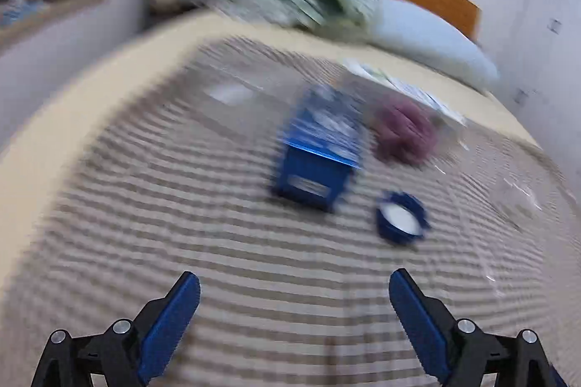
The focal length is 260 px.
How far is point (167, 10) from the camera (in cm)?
100.7
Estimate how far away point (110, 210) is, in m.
0.161
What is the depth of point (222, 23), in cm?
64.2
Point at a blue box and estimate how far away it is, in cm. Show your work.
Location: (317, 149)
Edges: (285, 134), (359, 160)
Apparent span = sqrt((359 - 285)^2 + (160 - 134)^2) = 78 px
Real span ≈ 5.8 cm
Distance = focal length * real span / apparent span = 260 * 5.8 / 78 = 19.3 cm
